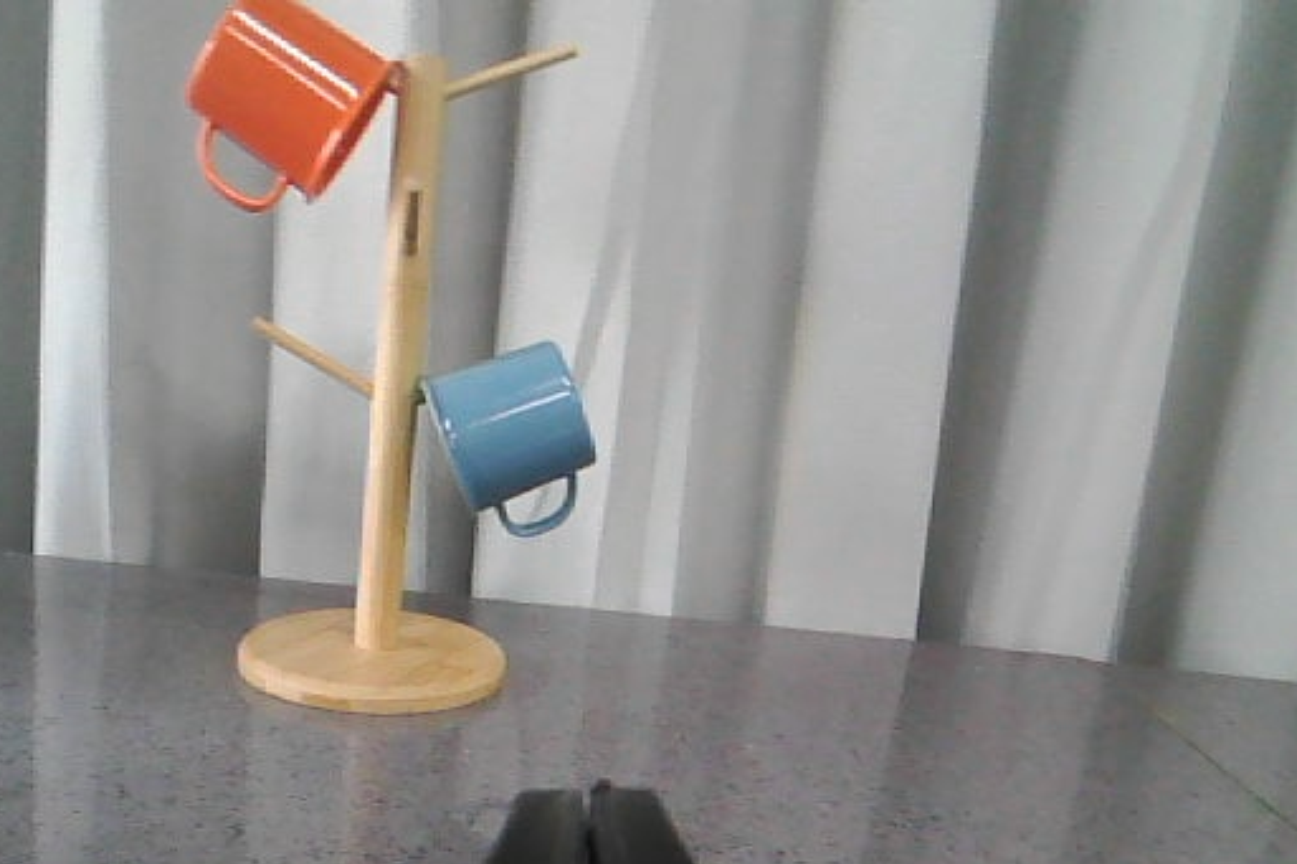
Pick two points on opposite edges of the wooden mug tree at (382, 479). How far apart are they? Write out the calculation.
Real size ≈ 29.4 cm
Opposite edges: (356, 711), (431, 57)
Apparent size = √((431 - 356)² + (711 - 57)²) = 658 px
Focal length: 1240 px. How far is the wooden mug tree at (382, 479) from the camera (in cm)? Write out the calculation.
Distance = focal length · real size / apparent size = 1240 · 29.4 / 658 = 55.4 cm
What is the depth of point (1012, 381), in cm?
74.2
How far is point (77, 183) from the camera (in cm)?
71.0
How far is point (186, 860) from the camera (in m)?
0.420
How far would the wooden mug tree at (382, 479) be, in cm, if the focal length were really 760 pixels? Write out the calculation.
Distance = focal length · real size / apparent size = 760 · 29.4 / 658 = 34.0 cm
